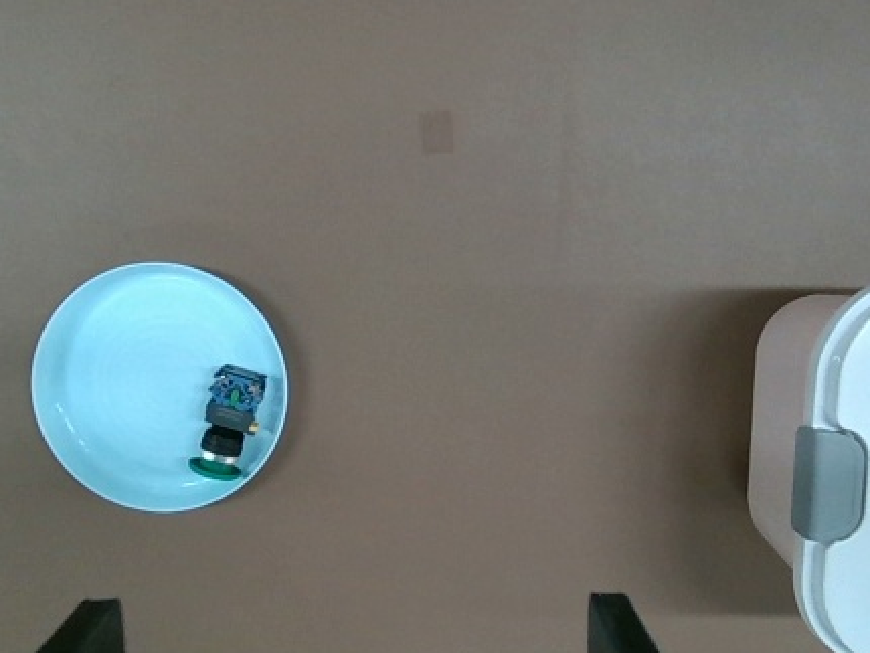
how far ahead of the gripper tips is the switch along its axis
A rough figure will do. 15 inches
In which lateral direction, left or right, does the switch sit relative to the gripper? left
